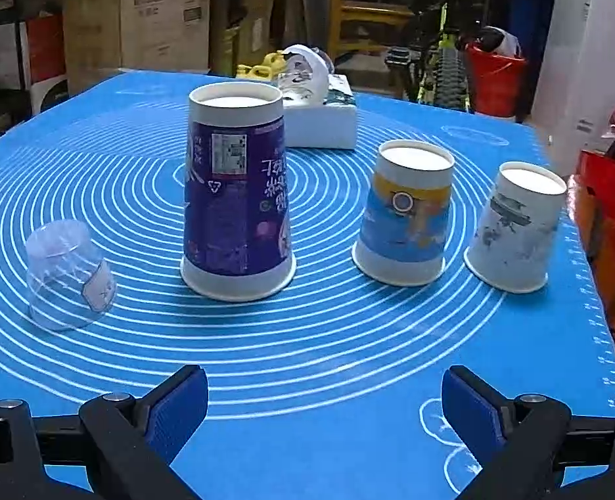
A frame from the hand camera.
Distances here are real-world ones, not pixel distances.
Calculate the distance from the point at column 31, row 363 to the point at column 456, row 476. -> 24.1 cm.
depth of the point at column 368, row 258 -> 33.7 cm.
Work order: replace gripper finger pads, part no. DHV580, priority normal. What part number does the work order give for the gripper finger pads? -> The part number is DHV580.
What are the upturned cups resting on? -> They are resting on a blue mat with white lines.
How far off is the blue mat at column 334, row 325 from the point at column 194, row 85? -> 55.0 cm.
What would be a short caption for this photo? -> Upside-down cups in front of a robot gripper
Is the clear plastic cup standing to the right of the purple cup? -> No, it's on the left.
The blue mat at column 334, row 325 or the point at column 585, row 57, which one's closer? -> The blue mat at column 334, row 325.
